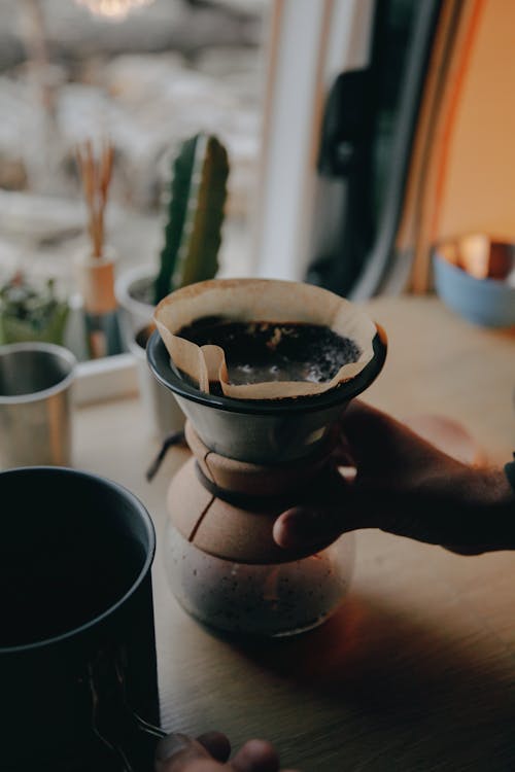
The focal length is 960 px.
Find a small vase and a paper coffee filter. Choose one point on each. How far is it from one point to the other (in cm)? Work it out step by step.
Small vase: at (100, 304), depth ~ 79.4 cm
Paper coffee filter: at (259, 310), depth ~ 58.8 cm
Offset across the image ~ 13.2 cm
Depth offset = 79.4 - 58.8 = 20.6 cm
Distance = sqrt(offset across the image**2 + depth offset**2) = sqrt(13.2**2 + 20.6**2) = 24.5 cm
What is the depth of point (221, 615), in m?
0.57
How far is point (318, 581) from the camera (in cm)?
57.2
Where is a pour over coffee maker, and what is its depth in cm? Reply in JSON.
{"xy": [255, 458], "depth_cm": 52.5}
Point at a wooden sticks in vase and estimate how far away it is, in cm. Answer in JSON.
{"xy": [96, 188], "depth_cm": 78.5}
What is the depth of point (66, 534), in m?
0.53
